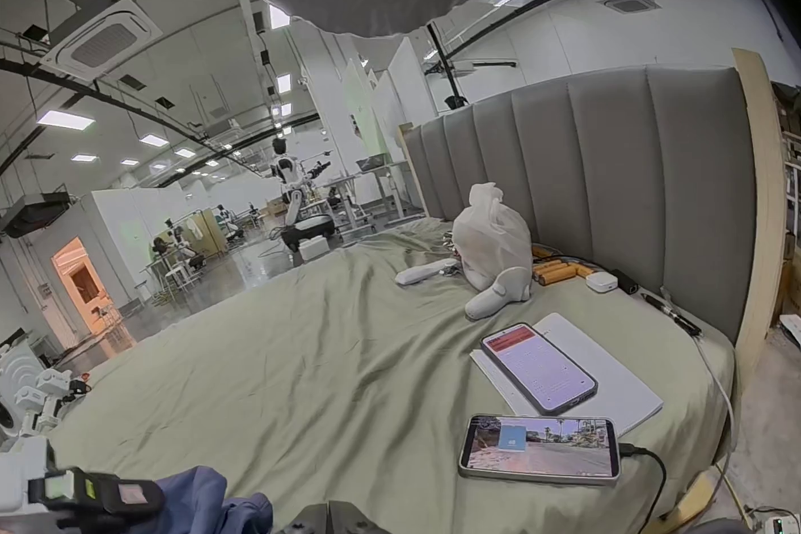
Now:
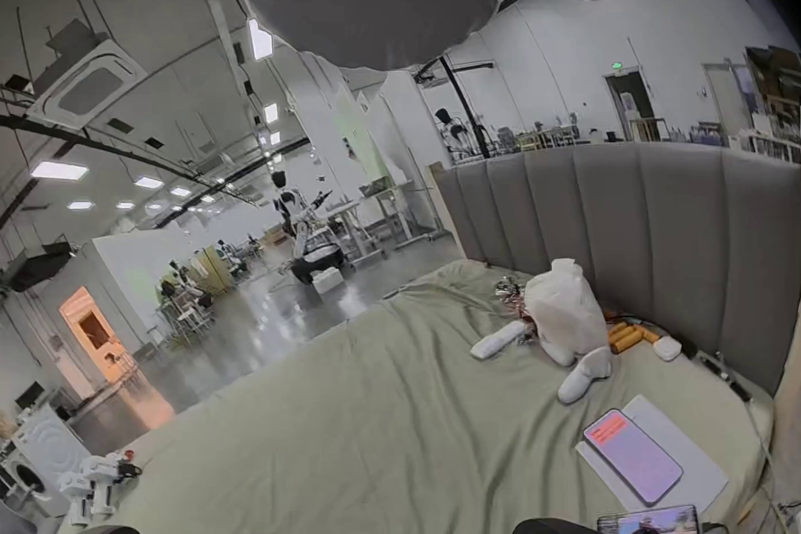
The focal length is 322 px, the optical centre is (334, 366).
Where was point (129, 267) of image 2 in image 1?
[125, 222]
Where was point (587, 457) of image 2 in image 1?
[480, 362]
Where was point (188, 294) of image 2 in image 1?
[180, 254]
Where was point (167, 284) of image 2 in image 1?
[160, 241]
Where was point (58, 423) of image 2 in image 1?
[34, 361]
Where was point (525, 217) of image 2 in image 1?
[473, 166]
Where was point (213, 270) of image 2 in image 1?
[208, 233]
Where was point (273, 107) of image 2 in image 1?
[286, 78]
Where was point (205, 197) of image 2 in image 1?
[210, 162]
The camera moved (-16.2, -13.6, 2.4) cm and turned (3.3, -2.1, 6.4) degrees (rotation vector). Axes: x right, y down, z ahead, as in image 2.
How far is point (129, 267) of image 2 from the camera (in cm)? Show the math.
In image 1: (125, 222)
Lens distortion: too large to triangulate
Estimated depth ≈ 607.1 cm
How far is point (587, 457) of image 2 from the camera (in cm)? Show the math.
In image 1: (480, 362)
Lens distortion: too large to triangulate
Estimated depth ≈ 35.8 cm
